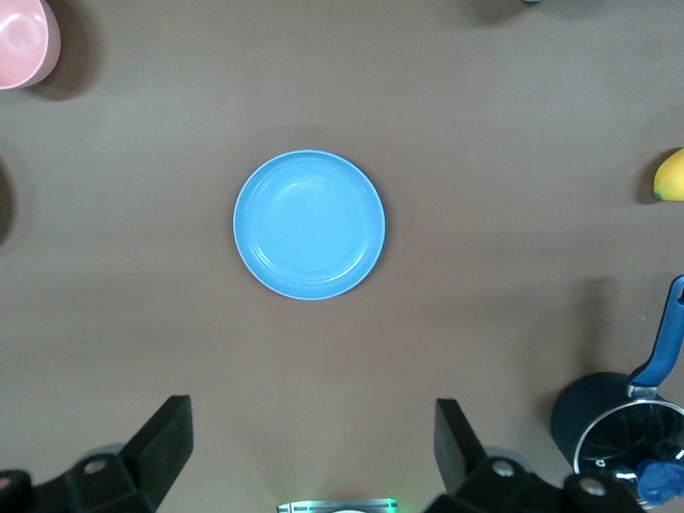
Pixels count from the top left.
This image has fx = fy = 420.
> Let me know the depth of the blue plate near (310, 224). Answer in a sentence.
The blue plate near (310, 224) sits 0.554 meters from the camera.
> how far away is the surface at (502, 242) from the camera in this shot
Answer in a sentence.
The scene depth at the surface at (502, 242) is 0.560 meters.
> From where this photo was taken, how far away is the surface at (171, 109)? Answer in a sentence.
Relative to the camera, the surface at (171, 109) sits at a depth of 0.529 meters.
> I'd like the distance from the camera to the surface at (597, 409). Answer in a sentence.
The image puts the surface at (597, 409) at a depth of 0.535 meters.
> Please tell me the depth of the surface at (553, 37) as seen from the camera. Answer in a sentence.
The scene depth at the surface at (553, 37) is 0.501 meters.
